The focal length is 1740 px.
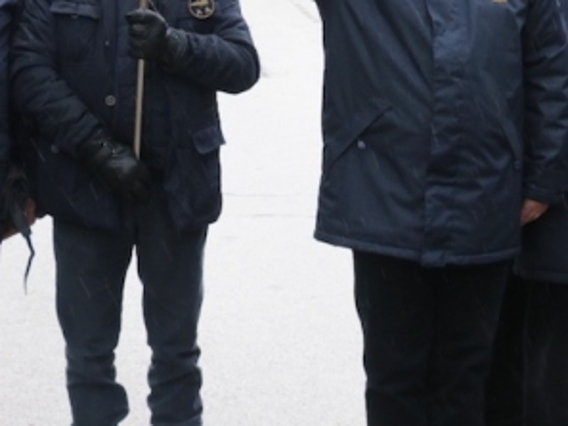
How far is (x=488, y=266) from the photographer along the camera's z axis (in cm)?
498

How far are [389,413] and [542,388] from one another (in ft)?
1.92

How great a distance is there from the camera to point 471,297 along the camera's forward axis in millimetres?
4995

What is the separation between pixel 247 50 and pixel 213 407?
1.89m

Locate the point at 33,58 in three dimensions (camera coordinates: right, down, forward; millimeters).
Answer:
(-710, -442, 5006)

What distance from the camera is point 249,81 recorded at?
5189mm

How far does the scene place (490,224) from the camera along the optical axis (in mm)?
4863

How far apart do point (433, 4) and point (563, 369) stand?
1.27m

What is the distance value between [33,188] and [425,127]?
119cm

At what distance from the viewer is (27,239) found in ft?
17.2

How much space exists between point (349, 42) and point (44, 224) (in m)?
6.01

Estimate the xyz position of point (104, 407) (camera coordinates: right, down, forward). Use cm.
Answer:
(-52, 57, 523)

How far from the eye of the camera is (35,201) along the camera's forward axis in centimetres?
518

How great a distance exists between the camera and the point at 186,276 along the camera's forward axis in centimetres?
521

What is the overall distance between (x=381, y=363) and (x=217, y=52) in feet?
3.32

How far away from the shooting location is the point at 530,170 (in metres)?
5.01

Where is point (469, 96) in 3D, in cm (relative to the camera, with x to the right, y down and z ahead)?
(52, -32, 481)

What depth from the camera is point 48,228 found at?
10.6m
